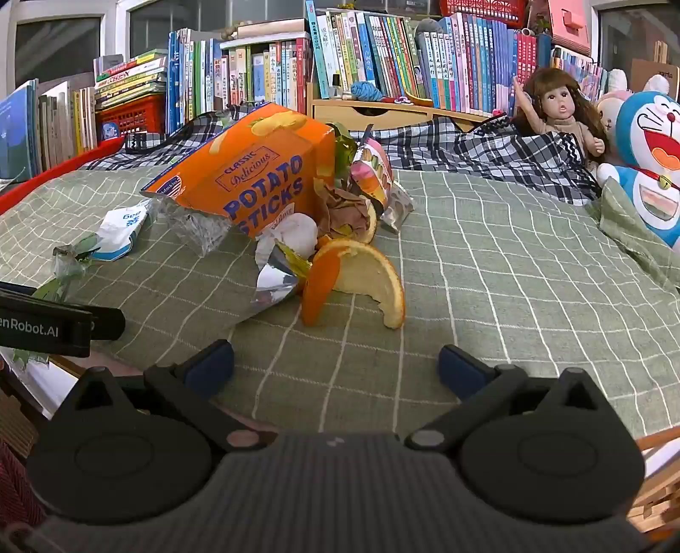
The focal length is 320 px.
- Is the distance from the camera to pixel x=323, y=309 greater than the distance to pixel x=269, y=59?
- No
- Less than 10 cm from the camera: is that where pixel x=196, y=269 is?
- No
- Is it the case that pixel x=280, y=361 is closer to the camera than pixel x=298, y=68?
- Yes
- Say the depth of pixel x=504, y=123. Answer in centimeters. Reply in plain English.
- Looks like 51.7 cm.
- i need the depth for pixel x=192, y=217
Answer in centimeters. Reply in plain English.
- Maybe 20.4 cm.
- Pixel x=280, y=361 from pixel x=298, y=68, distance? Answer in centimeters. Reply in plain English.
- Roughly 63.2 cm.
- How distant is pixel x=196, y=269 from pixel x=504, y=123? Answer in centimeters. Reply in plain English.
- Straight line: 60.6 cm.
